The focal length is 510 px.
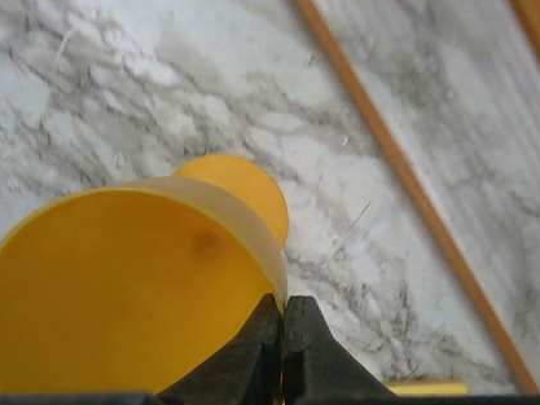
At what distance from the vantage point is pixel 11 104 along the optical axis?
0.34 metres

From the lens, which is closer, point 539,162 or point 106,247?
point 106,247

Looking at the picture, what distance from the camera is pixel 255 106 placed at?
0.35 m

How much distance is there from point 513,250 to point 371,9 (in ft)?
0.68

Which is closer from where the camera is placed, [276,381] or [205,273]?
[276,381]

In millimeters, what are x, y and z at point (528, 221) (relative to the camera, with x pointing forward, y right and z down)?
(374, 198, 14)

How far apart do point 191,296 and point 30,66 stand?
227 millimetres

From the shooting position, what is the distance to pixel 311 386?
7.9cm

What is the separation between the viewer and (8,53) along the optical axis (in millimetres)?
338

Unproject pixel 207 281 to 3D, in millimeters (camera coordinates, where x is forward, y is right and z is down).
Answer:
(191, -23, 30)

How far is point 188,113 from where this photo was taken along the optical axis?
34.9cm

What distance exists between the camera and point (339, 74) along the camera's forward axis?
1.138 ft

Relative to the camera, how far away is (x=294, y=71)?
355 mm

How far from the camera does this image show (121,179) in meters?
0.35

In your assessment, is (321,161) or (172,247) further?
(321,161)

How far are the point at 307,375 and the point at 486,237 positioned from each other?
32.7 centimetres

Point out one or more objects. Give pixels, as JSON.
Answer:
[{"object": "yellow plastic wine glass", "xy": [114, 284]}]

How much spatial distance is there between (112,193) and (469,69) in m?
0.30
